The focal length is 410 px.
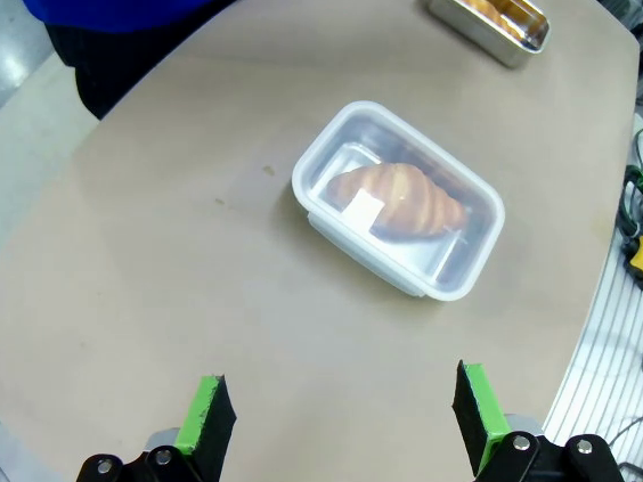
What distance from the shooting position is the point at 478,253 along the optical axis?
37.6 centimetres

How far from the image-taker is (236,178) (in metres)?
0.406

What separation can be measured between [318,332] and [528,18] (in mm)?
562

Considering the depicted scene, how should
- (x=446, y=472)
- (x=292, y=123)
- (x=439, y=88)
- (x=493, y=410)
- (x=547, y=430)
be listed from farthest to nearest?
(x=547, y=430), (x=439, y=88), (x=292, y=123), (x=446, y=472), (x=493, y=410)

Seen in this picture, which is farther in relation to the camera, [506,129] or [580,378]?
[580,378]

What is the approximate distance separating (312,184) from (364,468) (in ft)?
0.933

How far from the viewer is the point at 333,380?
1.211 feet

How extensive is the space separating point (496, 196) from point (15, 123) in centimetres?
170.4

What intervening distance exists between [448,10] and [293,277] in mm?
424

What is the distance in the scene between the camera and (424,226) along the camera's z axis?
39.7 cm

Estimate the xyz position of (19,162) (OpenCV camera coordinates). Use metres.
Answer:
(-1.129, -0.306, 1.245)

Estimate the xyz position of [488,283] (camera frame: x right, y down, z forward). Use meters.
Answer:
(0.182, 0.045, 0.424)

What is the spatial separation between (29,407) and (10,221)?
48.34 inches

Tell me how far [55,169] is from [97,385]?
1.268m

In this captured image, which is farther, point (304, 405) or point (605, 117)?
point (605, 117)

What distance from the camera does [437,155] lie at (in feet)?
1.261

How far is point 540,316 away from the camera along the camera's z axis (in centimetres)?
42.6

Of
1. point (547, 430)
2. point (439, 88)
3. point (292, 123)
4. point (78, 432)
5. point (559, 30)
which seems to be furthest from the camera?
point (559, 30)

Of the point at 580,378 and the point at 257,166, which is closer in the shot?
the point at 257,166

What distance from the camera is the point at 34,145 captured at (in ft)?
4.178

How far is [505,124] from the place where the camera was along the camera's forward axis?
493mm

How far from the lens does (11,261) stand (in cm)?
34.0

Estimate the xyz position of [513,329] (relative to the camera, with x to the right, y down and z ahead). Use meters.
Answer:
(0.211, 0.097, 0.415)
